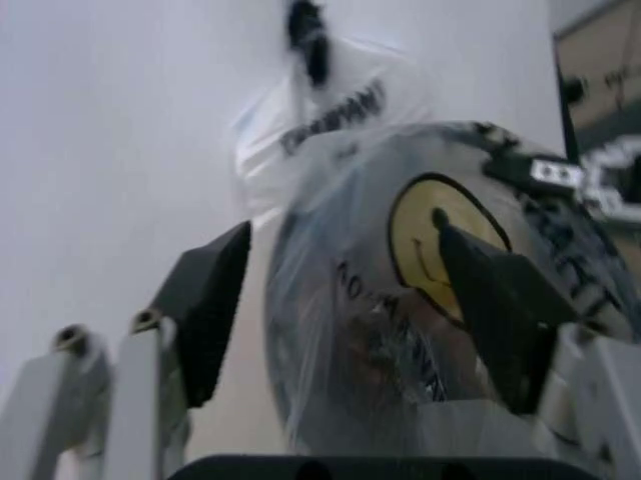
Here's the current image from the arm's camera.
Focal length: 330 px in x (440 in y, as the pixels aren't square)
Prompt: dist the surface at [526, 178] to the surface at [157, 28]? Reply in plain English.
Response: The distance of the surface at [526, 178] from the surface at [157, 28] is about 42.4 centimetres.

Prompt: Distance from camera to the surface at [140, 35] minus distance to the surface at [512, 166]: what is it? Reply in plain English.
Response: Relative to the surface at [512, 166], the surface at [140, 35] is further back by 13.8 centimetres.

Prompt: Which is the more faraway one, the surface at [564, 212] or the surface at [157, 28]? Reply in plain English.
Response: Of the pair the surface at [564, 212] and the surface at [157, 28], the one farther out is the surface at [157, 28].

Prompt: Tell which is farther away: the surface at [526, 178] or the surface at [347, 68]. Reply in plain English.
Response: Checking the surface at [526, 178] against the surface at [347, 68], the farther from the camera turns out to be the surface at [347, 68].

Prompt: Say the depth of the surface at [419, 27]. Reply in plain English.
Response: Relative to the camera, the surface at [419, 27] sits at a depth of 51.6 centimetres.

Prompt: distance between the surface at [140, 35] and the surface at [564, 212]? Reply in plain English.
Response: Straight-line distance, the surface at [140, 35] to the surface at [564, 212]: 46.7 centimetres.

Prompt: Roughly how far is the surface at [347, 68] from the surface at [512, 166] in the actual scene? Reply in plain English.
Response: The 3D distance between the surface at [347, 68] and the surface at [512, 166] comes to 28.1 centimetres.

